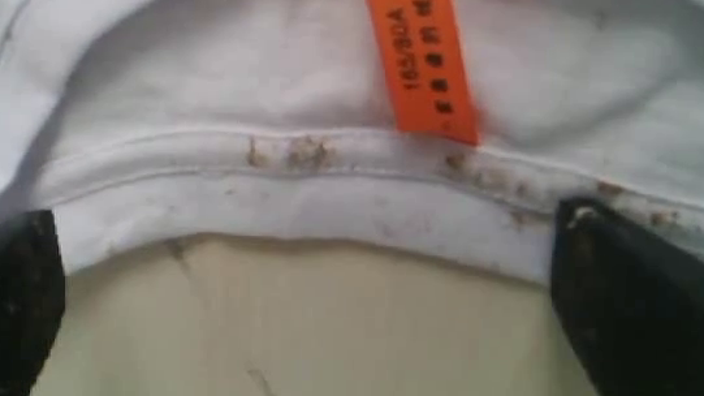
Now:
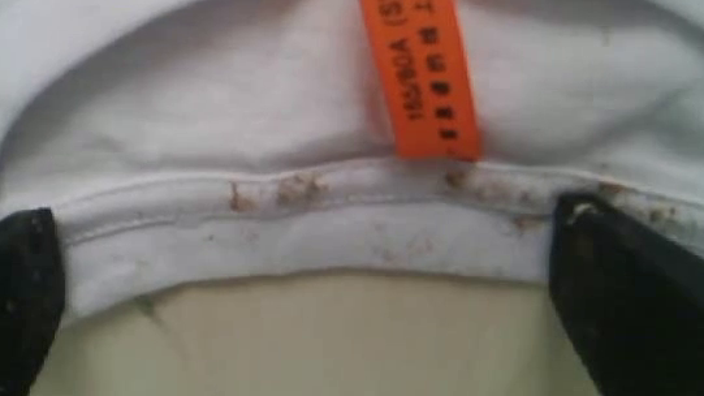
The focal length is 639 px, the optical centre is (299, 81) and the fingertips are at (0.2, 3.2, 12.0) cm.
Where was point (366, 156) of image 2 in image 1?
[373, 126]
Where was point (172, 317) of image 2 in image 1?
[196, 264]
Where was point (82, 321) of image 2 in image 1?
[118, 255]
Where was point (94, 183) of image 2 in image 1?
[137, 129]
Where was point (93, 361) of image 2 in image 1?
[126, 296]
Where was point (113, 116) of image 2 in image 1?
[158, 67]
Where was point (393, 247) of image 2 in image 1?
[394, 224]
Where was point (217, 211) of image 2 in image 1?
[237, 166]
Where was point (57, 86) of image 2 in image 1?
[112, 34]
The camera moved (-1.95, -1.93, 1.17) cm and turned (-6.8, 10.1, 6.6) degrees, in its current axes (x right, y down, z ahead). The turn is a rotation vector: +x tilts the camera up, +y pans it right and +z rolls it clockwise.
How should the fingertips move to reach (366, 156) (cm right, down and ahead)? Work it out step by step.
In image 1: (373, 126)
Lens distortion: small
With the camera's turn undone = (373, 126) rotated by (6.8, -10.1, -6.6) degrees = (260, 48)
Shift in y = 48 - 156 = -108 px
Pixels from centre = 48 - 81 = -33 px
Depth = (focal length · move down - pixels from centre · move ahead) / shift = (639 · (-1.93) - (-33) · 1.17) / (-108) = (-1233.27 - (-38.61)) / (-108) = -1194.66 / (-108) = 11.1 cm
Right of the camera = (x - centre x) · depth / focal length = (366 - 299) · 11.1 / 639 = 1.2 cm
Down from the camera = (y - centre y) · depth / focal length = (156 - 81) · 11.1 / 639 = 1.3 cm
Offset = (right, down, depth) - fingertips = (1.2, 1.3, 11.1) - (0.2, 3.2, 12.0) = (1.0, -1.9, -0.9) cm
Between the fingers? no
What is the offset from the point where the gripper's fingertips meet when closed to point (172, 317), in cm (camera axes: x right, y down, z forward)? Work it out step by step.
In image 1: (196, 264)
Lens distortion: small
With the camera's turn undone = (196, 264) rotated by (6.8, -10.1, -6.6) degrees = (99, 207)
Shift in y = 207 - 317 = -110 px
Pixels from centre = 207 - 81 = 126 px
Depth = (focal length · move down - pixels from centre · move ahead) / shift = (639 · (-1.93) - 126 · 1.17) / (-110) = (-1233.27 - 147.42) / (-110) = -1380.69 / (-110) = 12.6 cm
Right of the camera = (x - centre x) · depth / focal length = (172 - 299) · 12.6 / 639 = -2.5 cm
Down from the camera = (y - centre y) · depth / focal length = (317 - 81) · 12.6 / 639 = 4.7 cm
Offset = (right, down, depth) - fingertips = (-2.5, 4.7, 12.6) - (0.2, 3.2, 12.0) = (-2.7, 1.5, 0.6) cm
Between the fingers? maybe
